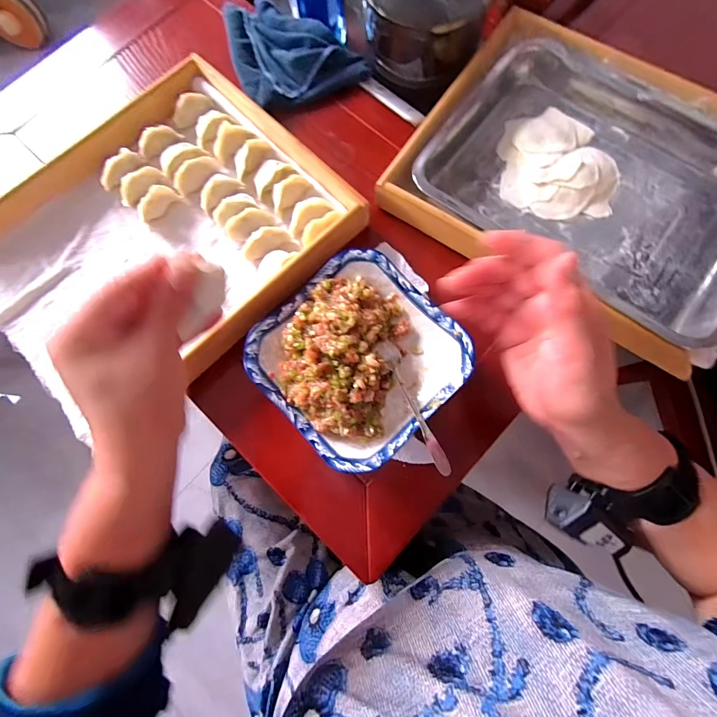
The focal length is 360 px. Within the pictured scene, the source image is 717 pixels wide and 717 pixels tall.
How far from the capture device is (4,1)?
4.180 feet

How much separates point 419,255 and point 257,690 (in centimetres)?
53.5

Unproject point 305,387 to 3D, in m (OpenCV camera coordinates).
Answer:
(-0.050, 0.027, 0.337)

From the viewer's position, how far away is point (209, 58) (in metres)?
0.503

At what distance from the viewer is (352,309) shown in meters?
0.346

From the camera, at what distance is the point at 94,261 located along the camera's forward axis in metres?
0.421

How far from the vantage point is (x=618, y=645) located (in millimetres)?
206

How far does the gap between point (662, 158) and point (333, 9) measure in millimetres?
447

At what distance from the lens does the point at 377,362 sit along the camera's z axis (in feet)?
1.119

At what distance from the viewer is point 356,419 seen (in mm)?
334

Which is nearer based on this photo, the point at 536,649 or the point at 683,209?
the point at 536,649

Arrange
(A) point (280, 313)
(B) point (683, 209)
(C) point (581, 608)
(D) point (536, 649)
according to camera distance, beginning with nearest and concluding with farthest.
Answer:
(D) point (536, 649)
(C) point (581, 608)
(A) point (280, 313)
(B) point (683, 209)

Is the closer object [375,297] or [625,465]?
[625,465]

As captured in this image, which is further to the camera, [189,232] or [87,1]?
[87,1]

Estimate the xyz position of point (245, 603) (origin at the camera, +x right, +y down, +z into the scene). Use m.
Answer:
(-0.138, 0.299, 0.439)

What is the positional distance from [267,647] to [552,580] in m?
0.341

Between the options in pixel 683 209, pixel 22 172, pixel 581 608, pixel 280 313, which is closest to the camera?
pixel 581 608

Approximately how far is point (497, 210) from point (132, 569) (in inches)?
18.05

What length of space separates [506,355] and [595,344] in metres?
0.075

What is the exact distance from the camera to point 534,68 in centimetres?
44.0

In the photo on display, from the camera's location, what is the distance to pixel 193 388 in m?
0.392

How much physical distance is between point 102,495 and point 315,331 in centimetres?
20.9

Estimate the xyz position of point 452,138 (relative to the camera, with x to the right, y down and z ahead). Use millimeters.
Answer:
(106, -250, 409)
